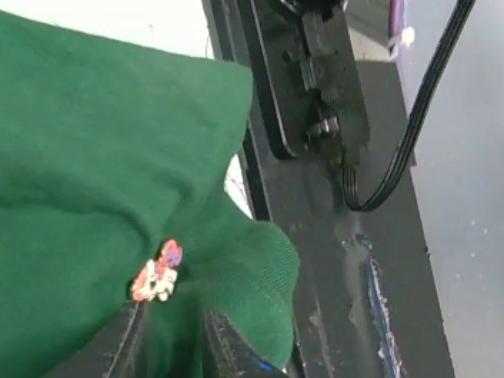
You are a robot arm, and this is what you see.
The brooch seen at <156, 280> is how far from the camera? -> around 16.8 centimeters
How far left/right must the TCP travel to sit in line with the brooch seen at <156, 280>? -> left by 0.5 centimeters
